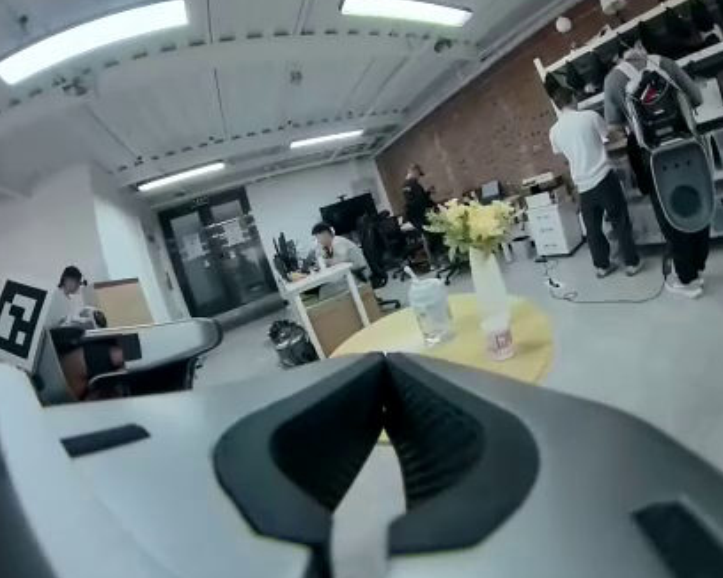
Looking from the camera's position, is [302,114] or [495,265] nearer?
[495,265]

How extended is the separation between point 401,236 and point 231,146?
10.059ft

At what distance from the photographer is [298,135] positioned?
3711 mm

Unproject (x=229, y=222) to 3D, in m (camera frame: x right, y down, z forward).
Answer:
(-2.372, -1.095, 4.447)

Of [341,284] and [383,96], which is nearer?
[341,284]

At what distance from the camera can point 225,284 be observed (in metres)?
4.622

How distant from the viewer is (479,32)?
6.971 feet

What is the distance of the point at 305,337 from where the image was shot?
249.5 centimetres

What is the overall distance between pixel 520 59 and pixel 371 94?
218.8 centimetres

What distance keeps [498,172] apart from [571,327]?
8.438 feet

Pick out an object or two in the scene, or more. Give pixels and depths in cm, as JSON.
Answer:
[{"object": "small container", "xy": [498, 341], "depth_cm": 48.6}]

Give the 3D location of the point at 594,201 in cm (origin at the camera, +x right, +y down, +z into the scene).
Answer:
(177.6, -57.9, 152.8)

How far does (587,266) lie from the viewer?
2015mm

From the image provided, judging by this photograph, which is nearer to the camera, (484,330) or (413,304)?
(484,330)

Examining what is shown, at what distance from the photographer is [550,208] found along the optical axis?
229.5 centimetres

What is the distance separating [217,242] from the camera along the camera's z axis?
4.460 meters

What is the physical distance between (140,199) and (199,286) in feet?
5.963

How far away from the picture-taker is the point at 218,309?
4.683 meters
